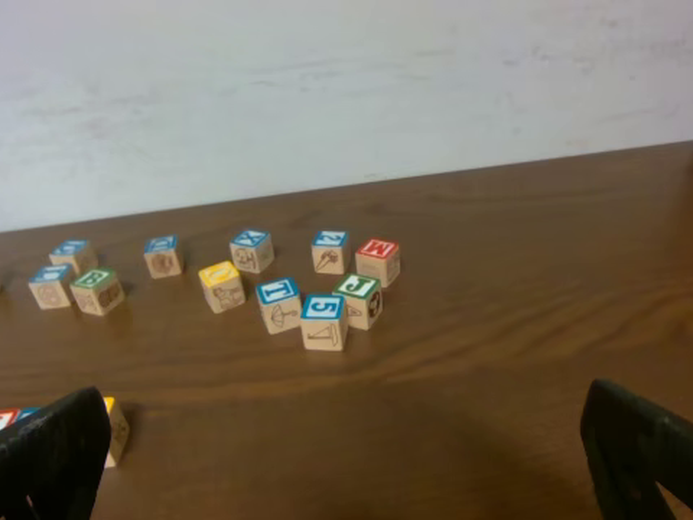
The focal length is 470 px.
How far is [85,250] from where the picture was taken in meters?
0.48

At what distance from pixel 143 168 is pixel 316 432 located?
1.417 ft

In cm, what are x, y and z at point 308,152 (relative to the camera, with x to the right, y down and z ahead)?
(-4.9, -13.7, 59.4)

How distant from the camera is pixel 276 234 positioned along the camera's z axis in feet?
1.71

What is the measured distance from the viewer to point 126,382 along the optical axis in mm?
346

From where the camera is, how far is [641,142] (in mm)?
643

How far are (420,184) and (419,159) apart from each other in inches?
1.48

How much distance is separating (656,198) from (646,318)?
0.23 metres

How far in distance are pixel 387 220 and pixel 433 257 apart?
3.68 inches

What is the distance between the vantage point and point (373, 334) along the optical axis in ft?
1.20

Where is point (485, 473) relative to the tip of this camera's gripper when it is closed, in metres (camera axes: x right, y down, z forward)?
(0.079, 0.083, 0.165)

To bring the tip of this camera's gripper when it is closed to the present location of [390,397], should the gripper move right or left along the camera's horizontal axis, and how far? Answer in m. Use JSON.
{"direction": "right", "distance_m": 0.031}

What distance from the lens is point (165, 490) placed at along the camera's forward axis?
0.879 ft

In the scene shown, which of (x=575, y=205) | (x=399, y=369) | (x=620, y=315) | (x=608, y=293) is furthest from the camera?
(x=575, y=205)

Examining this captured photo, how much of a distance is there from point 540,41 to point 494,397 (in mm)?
454

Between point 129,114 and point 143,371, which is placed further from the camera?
point 129,114

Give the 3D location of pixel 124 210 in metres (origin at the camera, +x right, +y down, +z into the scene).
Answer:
(-0.289, -0.065, 0.602)

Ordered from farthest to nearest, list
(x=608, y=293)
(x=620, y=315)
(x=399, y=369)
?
(x=608, y=293) > (x=620, y=315) > (x=399, y=369)

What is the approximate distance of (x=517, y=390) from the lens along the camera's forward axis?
307 mm

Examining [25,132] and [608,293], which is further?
[25,132]

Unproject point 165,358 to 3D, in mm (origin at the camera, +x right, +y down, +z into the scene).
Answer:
(-142, 77, 364)

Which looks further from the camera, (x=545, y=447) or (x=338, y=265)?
(x=338, y=265)

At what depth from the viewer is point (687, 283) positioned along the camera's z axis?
1.272 ft

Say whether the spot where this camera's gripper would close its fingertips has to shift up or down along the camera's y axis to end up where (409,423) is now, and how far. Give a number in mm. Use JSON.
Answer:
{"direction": "down", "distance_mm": 67}

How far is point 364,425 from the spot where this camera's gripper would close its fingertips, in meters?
0.21

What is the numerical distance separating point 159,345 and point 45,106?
0.35m

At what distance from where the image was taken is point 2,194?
22.52 inches
